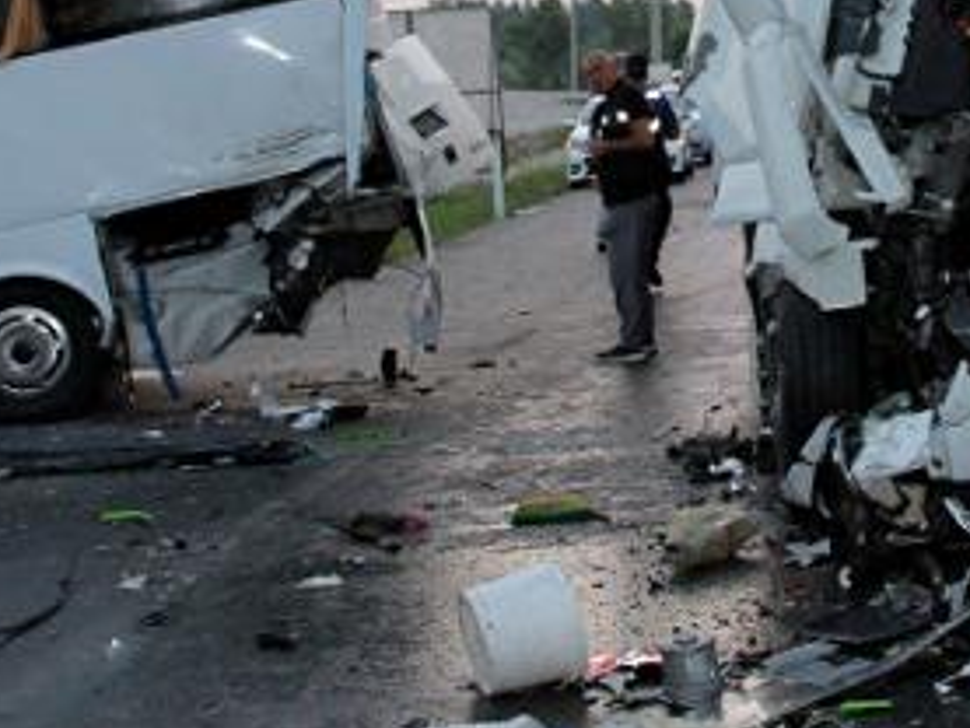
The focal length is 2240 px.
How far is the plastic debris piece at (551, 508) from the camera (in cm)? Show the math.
Opposite edges: (508, 516), (600, 509)
Actual span ≈ 36.6 cm
Span in the image = √((600 − 508)² + (516 − 509)²) = 92 px
Depth = focal length × actual span ÷ span in the image = 2240 × 36.6 ÷ 92 = 891.1 cm
